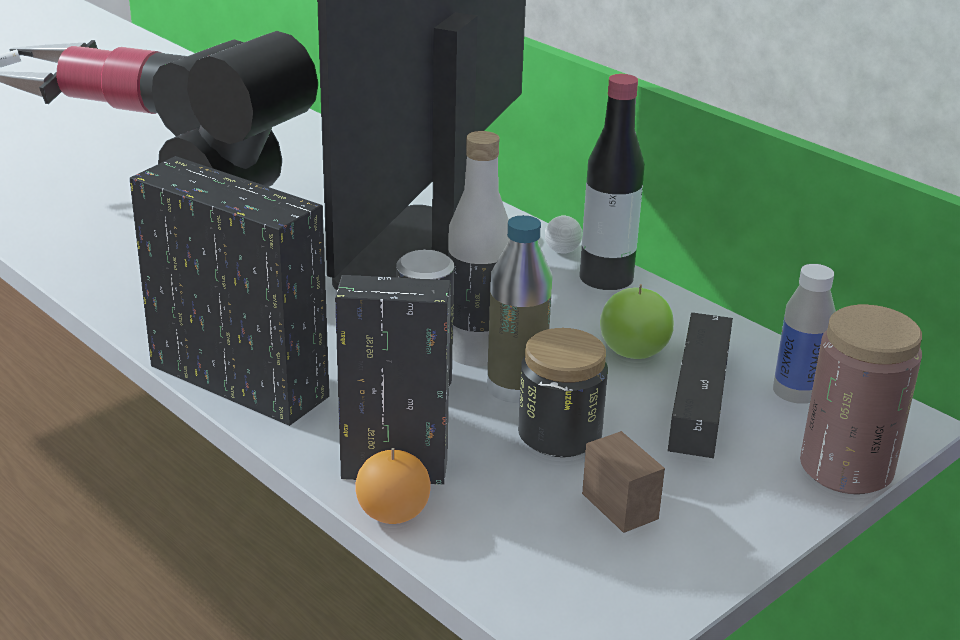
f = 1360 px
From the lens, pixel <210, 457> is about 2.5 m away.
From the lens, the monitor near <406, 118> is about 1.3 m away.
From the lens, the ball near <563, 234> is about 1.5 m away.
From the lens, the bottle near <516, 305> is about 1.2 m away.
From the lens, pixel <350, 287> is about 1.1 m away.
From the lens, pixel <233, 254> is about 1.2 m away.
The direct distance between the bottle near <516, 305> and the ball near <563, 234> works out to 0.3 m.
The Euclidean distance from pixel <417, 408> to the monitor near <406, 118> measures 0.3 m.
